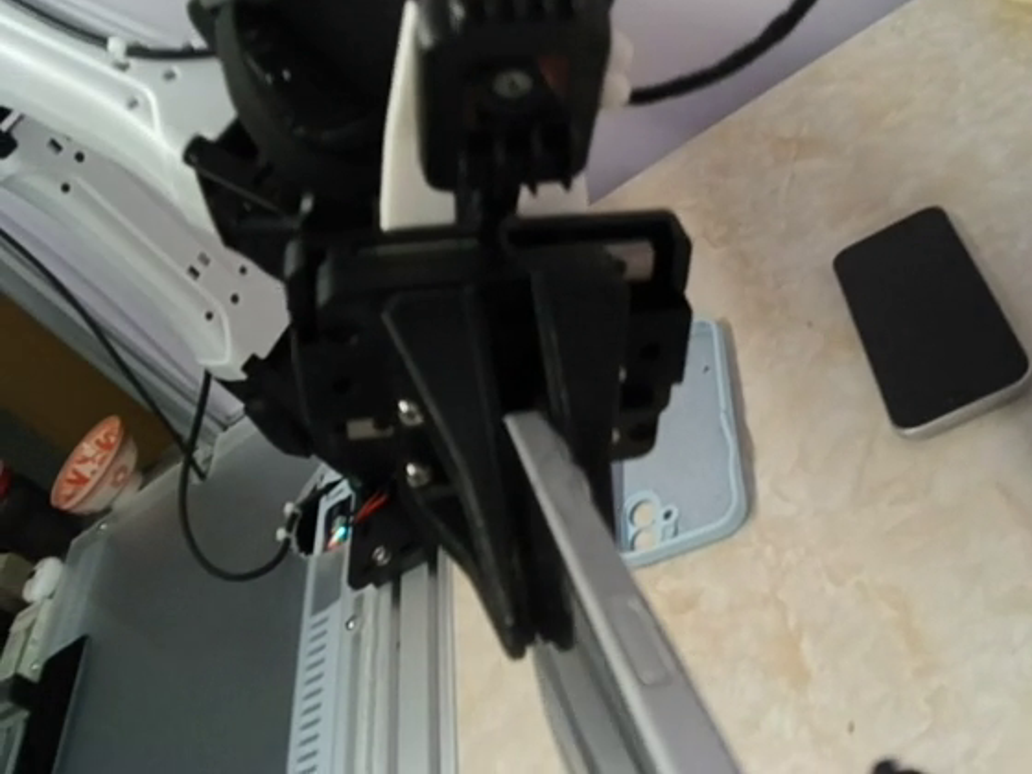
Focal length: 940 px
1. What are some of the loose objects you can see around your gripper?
A phone case, a dark rounded block, a patterned bowl
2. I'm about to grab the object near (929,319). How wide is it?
2.7 inches
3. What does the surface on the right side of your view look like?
Beige, marble-patterned tabletop
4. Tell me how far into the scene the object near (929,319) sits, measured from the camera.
17.7 inches
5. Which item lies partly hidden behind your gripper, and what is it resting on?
A light blue phone case is resting on the tabletop, partly hidden behind the gripper.
